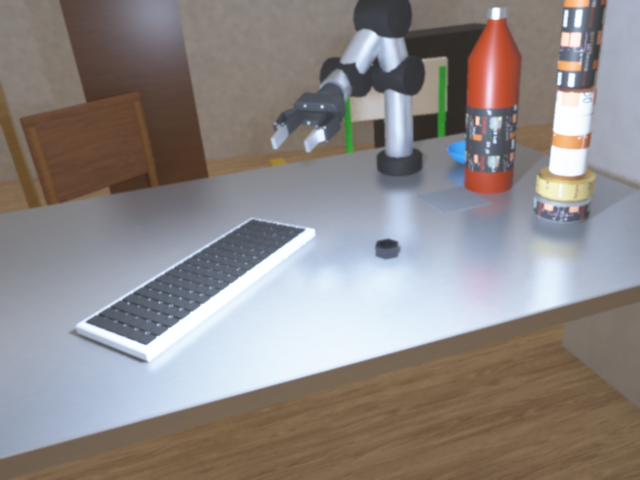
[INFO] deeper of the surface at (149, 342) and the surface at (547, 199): the surface at (547, 199)
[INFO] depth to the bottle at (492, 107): 36.4 in
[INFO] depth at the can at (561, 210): 33.2 in
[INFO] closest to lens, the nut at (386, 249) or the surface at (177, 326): the surface at (177, 326)
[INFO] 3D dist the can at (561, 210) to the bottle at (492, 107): 8.4 in
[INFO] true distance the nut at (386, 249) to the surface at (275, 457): 36.5 in
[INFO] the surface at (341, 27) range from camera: 150.1 in
